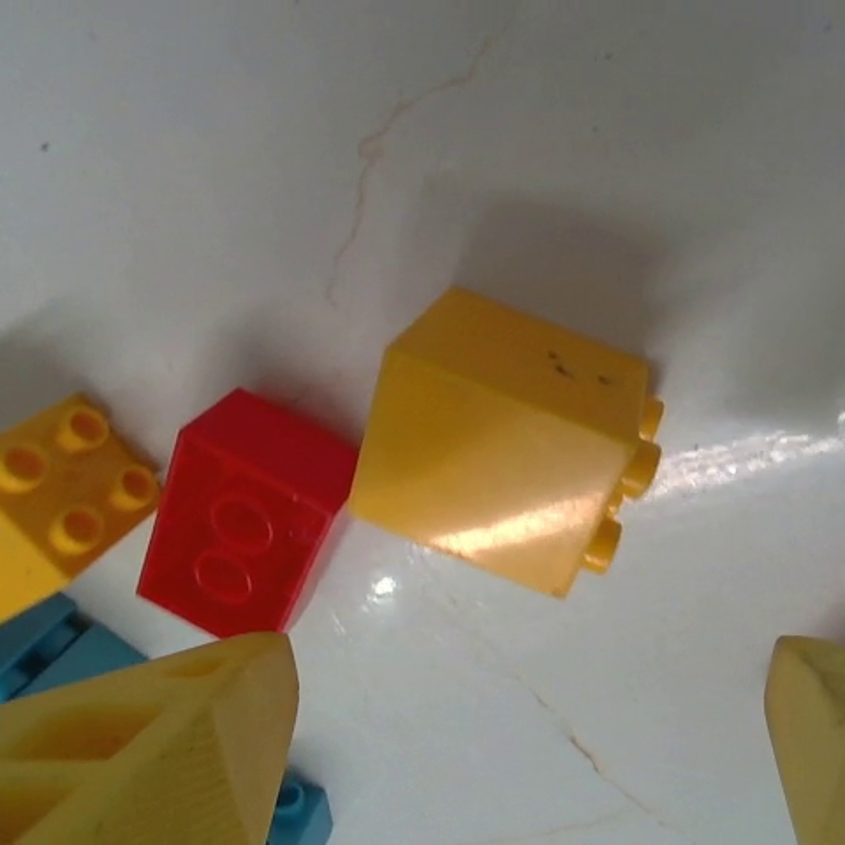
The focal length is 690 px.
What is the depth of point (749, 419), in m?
0.124
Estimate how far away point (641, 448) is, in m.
0.102
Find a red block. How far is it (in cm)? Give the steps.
Position in the image: (247, 537)
Endpoints: (166, 488), (320, 548)
Apparent size = √((320 − 166)² + (548 − 488)²) = 165 px
Real size ≈ 3.2 cm
Depth = focal length × real size / apparent size = 690 × 3.2 / 165 = 13.4 cm
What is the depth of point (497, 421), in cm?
9.9
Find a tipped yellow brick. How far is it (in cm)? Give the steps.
Position in the image: (500, 442)
Endpoints: (375, 391), (641, 494)
Apparent size = √((641 − 375)² + (494 − 391)²) = 285 px
Real size ≈ 4.2 cm
Depth = focal length × real size / apparent size = 690 × 4.2 / 285 = 10.2 cm
